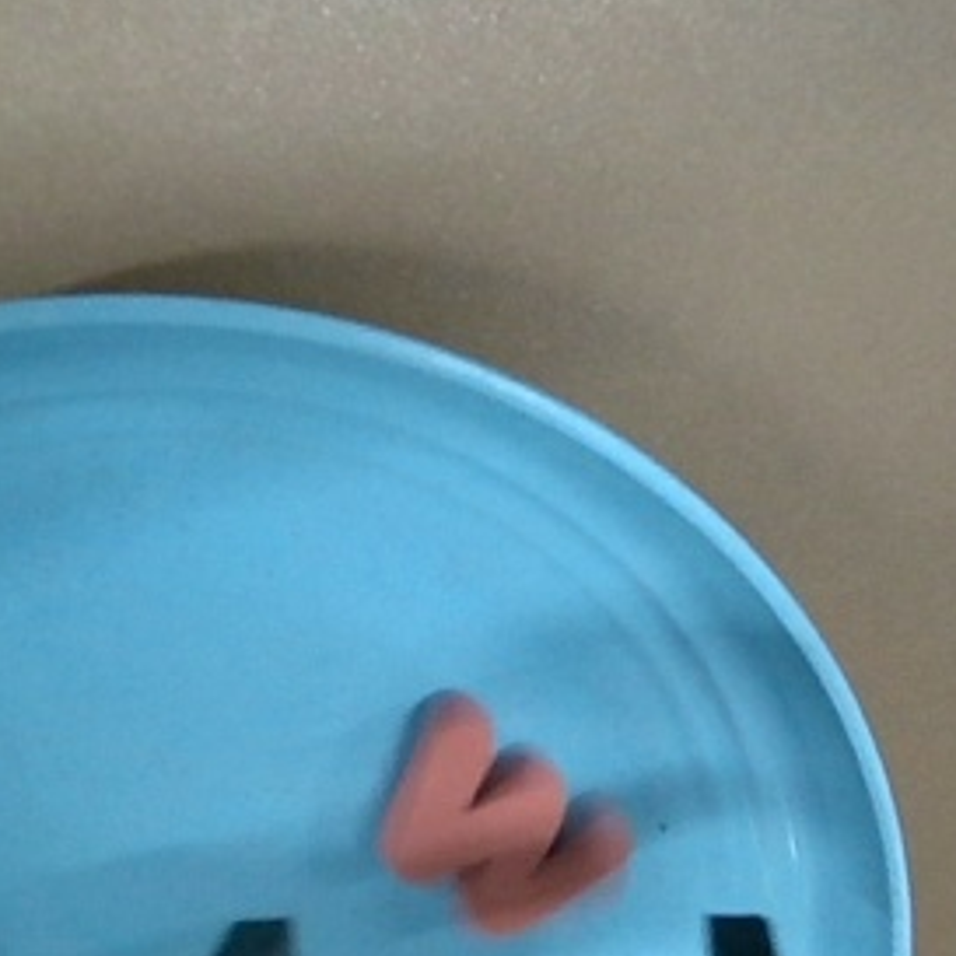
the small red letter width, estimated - 22 mm
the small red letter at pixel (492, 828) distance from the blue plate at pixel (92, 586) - 61 mm
